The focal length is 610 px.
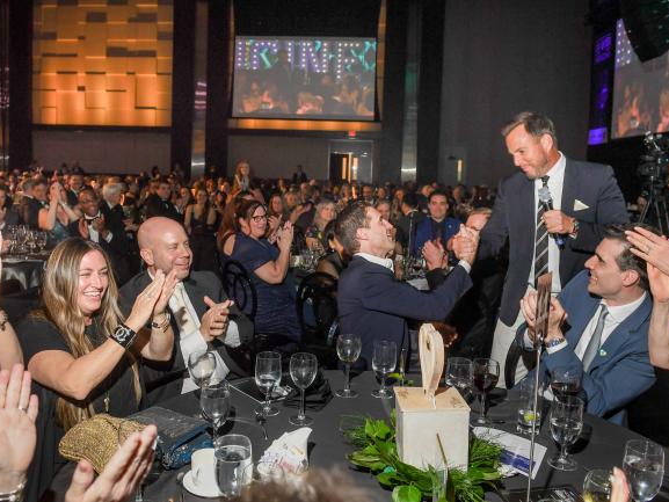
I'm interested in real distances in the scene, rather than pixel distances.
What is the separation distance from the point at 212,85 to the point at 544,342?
50.1ft

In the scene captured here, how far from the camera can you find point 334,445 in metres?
1.82

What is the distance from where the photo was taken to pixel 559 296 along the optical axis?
9.48 feet

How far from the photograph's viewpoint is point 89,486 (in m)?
1.14

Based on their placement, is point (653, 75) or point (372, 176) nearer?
point (653, 75)

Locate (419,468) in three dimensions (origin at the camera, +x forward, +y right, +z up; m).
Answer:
(1.52, 0.21, -0.54)

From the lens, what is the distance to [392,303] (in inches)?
113

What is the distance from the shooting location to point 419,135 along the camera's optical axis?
1550 cm

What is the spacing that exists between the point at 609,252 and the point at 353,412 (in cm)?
128

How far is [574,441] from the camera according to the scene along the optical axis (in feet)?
5.69

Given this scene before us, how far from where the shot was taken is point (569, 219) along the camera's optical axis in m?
2.88

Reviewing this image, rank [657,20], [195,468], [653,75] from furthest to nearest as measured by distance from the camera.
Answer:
[653,75] → [657,20] → [195,468]

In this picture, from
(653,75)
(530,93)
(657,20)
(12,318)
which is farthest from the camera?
(530,93)

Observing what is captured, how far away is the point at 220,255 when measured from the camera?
5.01m

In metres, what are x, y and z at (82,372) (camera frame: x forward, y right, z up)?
(1.95, -0.81, -0.39)

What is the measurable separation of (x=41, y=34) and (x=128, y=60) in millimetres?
2736

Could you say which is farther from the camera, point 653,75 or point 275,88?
point 275,88

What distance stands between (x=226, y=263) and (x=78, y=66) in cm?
1554

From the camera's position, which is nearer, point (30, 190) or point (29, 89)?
point (30, 190)

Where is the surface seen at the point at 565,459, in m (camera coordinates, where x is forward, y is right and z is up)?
(1.76, 0.67, -0.60)

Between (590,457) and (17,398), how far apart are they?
60.5 inches

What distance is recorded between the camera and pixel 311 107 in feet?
51.2

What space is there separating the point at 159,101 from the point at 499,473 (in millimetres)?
17261
